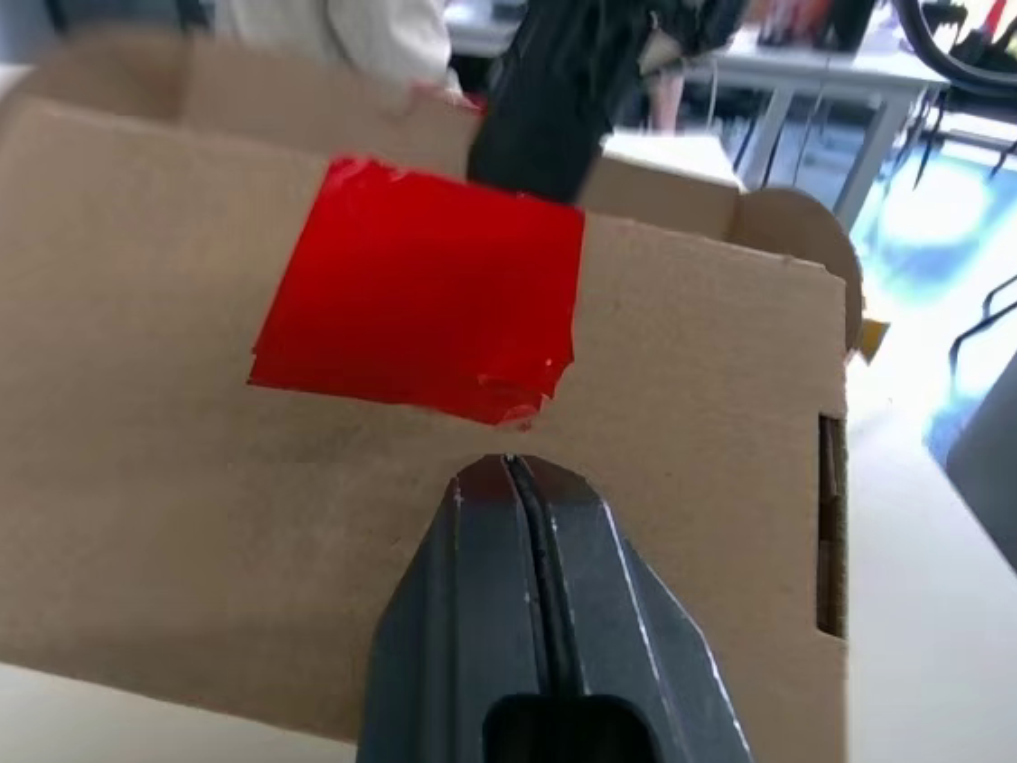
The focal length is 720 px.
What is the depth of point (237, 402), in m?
0.105
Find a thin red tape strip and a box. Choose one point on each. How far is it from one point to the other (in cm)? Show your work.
Thin red tape strip: pixel (429, 288), depth ≈ 11.5 cm
Box: pixel (111, 514), depth ≈ 9.8 cm
Difference in the image plane ≈ 5.5 cm
Depth difference = 11.5 − 9.8 = 1.7 cm
Straight-line distance = √(difference in the image plane² + depth difference²) = √(5.5² + 1.7²) = 5.8 cm
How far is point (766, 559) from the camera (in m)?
0.104
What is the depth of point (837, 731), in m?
0.097
